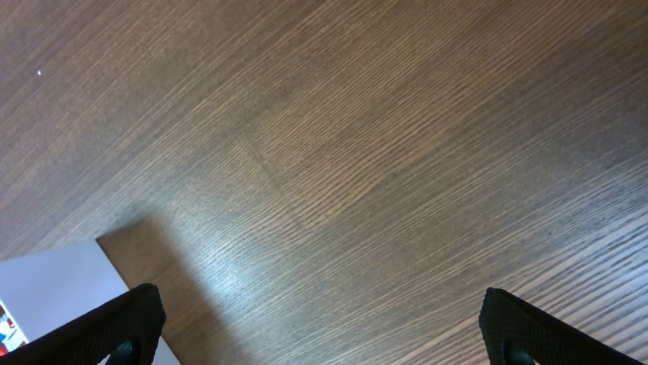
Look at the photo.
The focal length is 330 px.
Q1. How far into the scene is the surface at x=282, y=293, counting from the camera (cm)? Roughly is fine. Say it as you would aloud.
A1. twenty-seven centimetres

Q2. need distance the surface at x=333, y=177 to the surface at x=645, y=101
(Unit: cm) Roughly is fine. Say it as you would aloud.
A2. twenty-two centimetres

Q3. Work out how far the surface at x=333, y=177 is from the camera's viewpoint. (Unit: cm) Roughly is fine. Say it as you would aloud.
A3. twenty-six centimetres

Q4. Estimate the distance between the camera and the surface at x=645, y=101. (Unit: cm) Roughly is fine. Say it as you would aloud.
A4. twenty-two centimetres

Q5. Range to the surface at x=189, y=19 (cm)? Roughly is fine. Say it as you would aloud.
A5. twenty-eight centimetres

